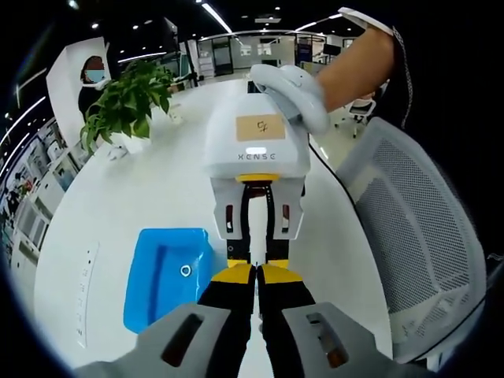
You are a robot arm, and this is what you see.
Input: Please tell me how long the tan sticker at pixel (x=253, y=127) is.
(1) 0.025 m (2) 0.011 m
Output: 1
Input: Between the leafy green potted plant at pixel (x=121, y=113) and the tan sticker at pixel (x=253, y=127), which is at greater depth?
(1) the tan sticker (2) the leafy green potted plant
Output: 2
